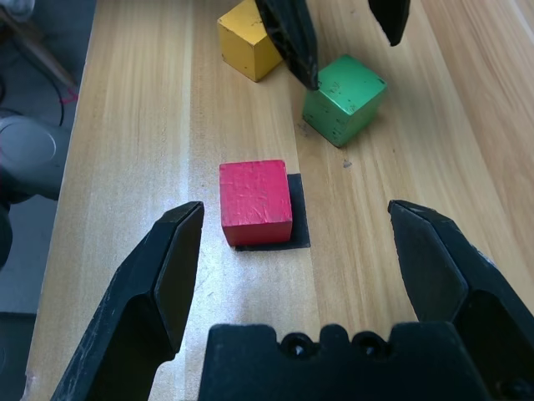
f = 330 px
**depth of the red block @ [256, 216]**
17.9 cm

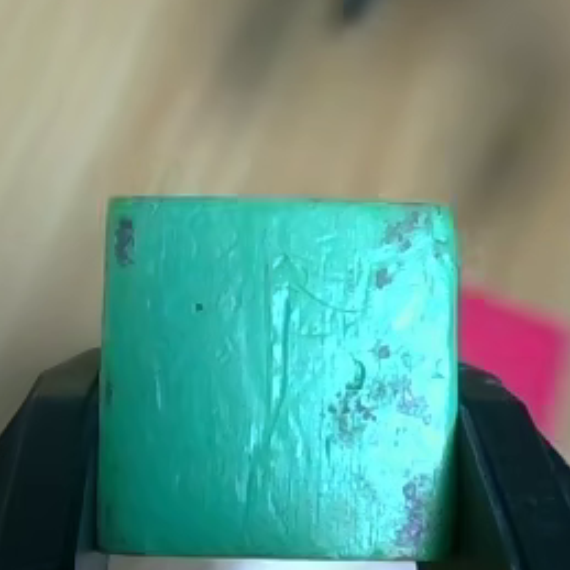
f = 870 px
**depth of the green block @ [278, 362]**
9.1 cm

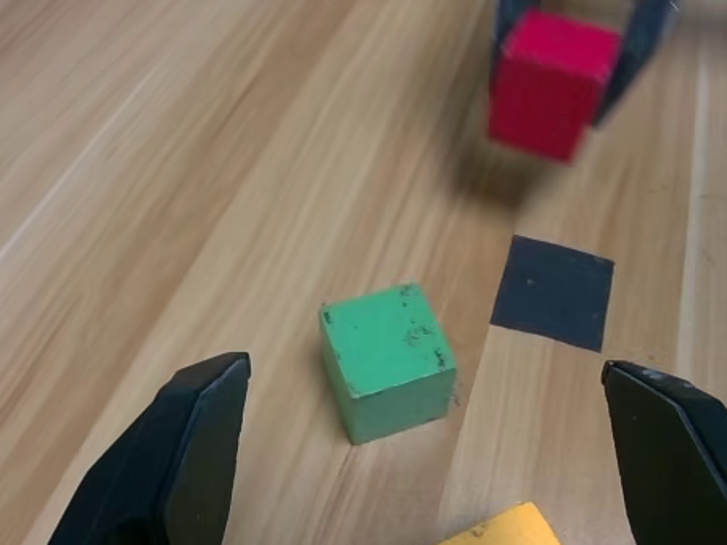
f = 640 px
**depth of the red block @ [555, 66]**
24.0 cm

